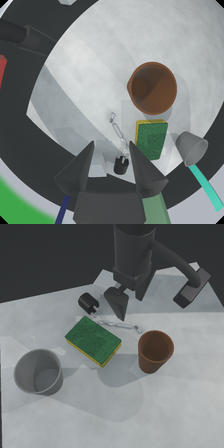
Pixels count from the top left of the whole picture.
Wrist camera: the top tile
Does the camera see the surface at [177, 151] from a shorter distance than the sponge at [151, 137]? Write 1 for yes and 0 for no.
0
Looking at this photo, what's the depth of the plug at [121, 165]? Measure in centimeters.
22.0 cm
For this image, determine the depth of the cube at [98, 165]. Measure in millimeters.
205 mm
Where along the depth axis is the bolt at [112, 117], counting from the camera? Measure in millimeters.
217 mm
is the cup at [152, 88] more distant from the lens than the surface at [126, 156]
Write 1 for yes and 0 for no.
0
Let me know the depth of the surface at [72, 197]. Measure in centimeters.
147.0 cm
